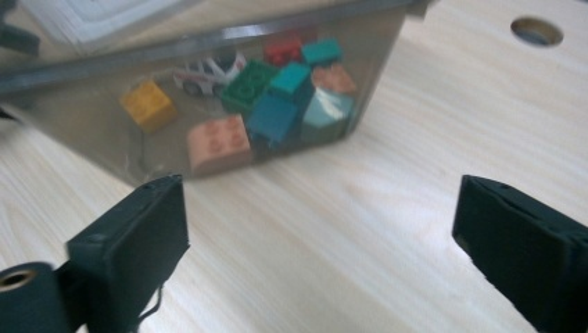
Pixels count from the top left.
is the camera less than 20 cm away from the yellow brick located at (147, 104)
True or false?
True
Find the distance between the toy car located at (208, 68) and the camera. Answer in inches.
About 5.3 in
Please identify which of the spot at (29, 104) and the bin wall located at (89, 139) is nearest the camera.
The spot at (29, 104)
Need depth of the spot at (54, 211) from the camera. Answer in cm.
About 22.4 cm
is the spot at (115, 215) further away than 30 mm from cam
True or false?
True
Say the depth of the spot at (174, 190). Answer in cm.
About 8.0 cm
